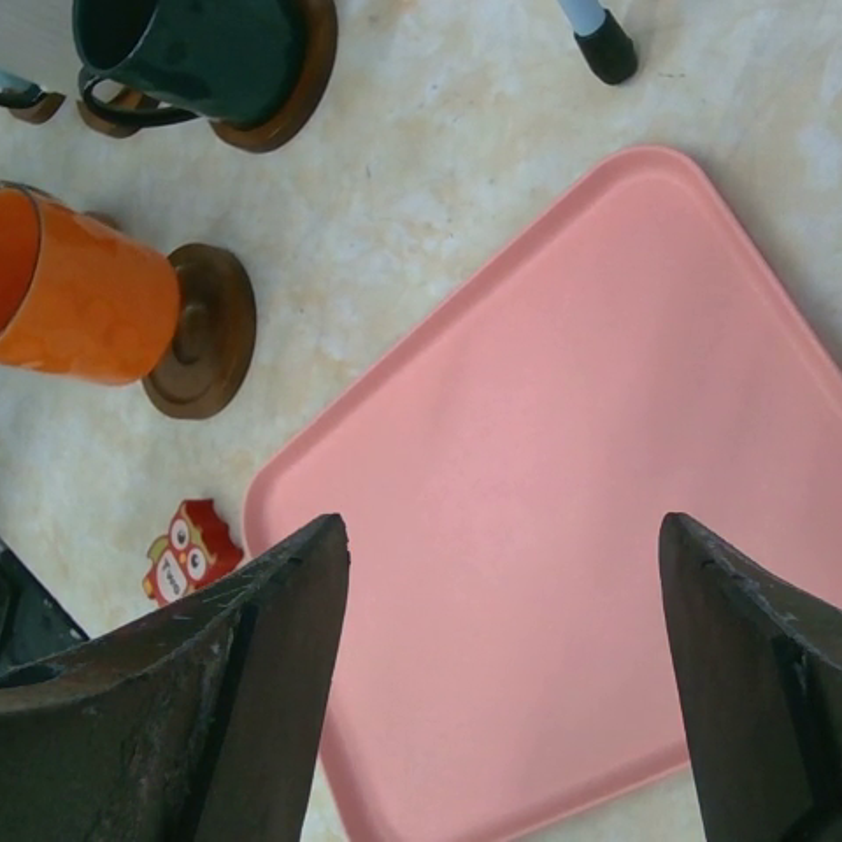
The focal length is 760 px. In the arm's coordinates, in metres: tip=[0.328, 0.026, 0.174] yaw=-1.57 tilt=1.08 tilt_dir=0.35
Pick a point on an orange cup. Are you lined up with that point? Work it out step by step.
Orange cup: at (60, 297)
Where the gripper would land if lowered vertically: (739, 521)
Offset right in the image ≈ -0.293 m
Offset up in the image ≈ 0.103 m
Image right, in the arm's axes = (cos(yaw), sin(yaw)) = (cos(-1.57), sin(-1.57)) = (0.001, -1.000)
Image up, in the arm's axes = (-sin(yaw), cos(yaw)) = (1.000, 0.001)
Move = offset right × image right + offset up × image up = -0.293 × (0.001, -1.000) + 0.103 × (1.000, 0.001) = (0.103, 0.293) m
New position = tip + move = (0.328, 0.026) + (0.103, 0.293) = (0.431, 0.319) m
Length of the move = √(0.103² + 0.293²) = 0.311 m
Lined up (within 0.02 m)? 0.311 ≥ 0.02, so no
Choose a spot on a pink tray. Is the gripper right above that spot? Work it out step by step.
Pink tray: at (613, 393)
Where the gripper would land if lowered vertically: (739, 521)
Offset right in the image ≈ -0.051 m
Offset up in the image ≈ 0.052 m
Image right, in the arm's axes = (cos(yaw), sin(yaw)) = (cos(-1.57), sin(-1.57)) = (0.001, -1.000)
Image up, in the arm's axes = (-sin(yaw), cos(yaw)) = (1.000, 0.001)
Move = offset right × image right + offset up × image up = -0.051 × (0.001, -1.000) + 0.052 × (1.000, 0.001) = (0.052, 0.051) m
New position = tip + move = (0.328, 0.026) + (0.052, 0.051) = (0.380, 0.077) m
Length of the move = √(0.052² + 0.051²) = 0.073 m
Lined up (within 0.02 m)? 0.073 ≥ 0.02, so no
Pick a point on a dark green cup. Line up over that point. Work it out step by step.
Dark green cup: at (209, 53)
Where the gripper would land if lowered vertically: (739, 521)
Offset right in the image ≈ -0.245 m
Offset up in the image ≈ 0.233 m
Image right, in the arm's axes = (cos(yaw), sin(yaw)) = (cos(-1.57), sin(-1.57)) = (0.001, -1.000)
Image up, in the arm's axes = (-sin(yaw), cos(yaw)) = (1.000, 0.001)
Move = offset right × image right + offset up × image up = -0.245 × (0.001, -1.000) + 0.233 × (1.000, 0.001) = (0.233, 0.245) m
New position = tip + move = (0.328, 0.026) + (0.233, 0.245) = (0.561, 0.271) m
Length of the move = √(0.233² + 0.245²) = 0.338 m
Lined up already (within 0.02 m)? 0.338 ≥ 0.02, so no
